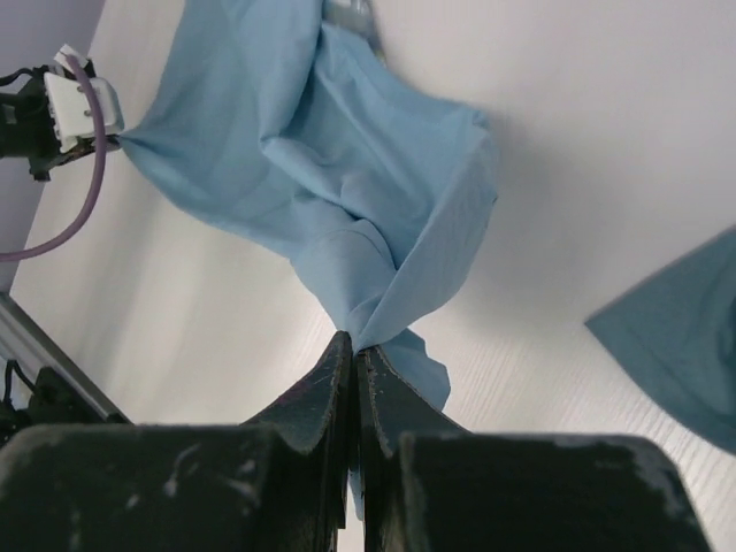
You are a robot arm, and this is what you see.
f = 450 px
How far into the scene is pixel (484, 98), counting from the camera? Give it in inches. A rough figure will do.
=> Pixel (484, 98) sits about 15in away.
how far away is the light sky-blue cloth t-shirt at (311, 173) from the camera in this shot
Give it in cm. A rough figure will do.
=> Maybe 41cm.
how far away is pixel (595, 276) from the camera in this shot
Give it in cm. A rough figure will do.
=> That's 32cm.
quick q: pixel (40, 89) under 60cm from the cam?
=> yes
